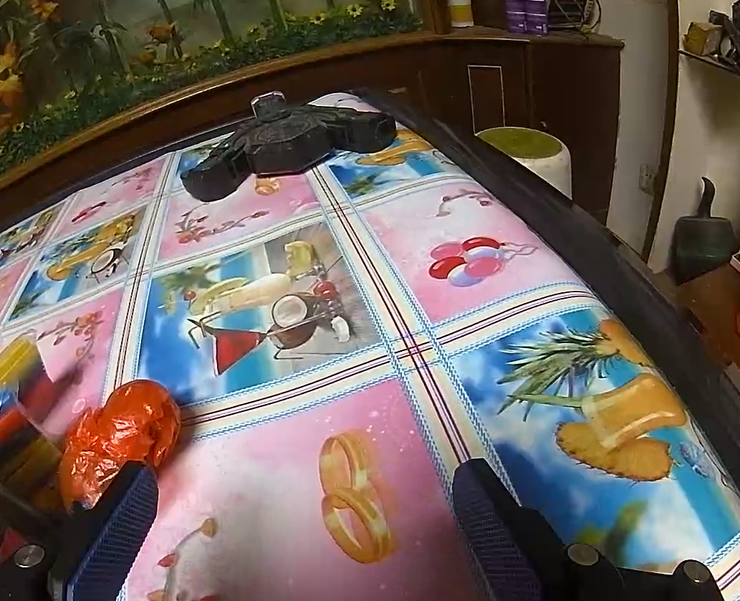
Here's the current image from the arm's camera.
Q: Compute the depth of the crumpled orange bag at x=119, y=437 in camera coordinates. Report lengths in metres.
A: Its depth is about 0.149 metres.
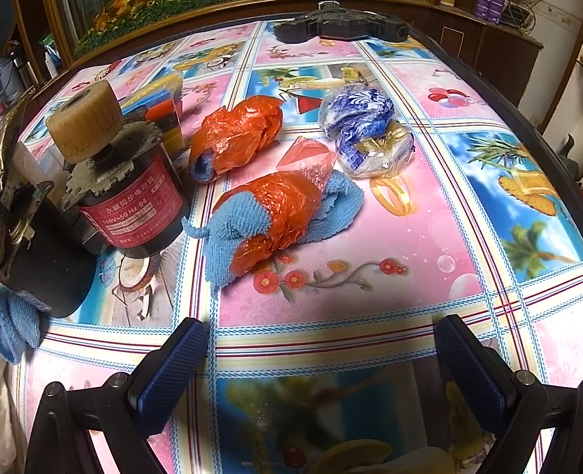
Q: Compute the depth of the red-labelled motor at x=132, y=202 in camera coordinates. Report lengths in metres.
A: Its depth is about 0.120 metres.
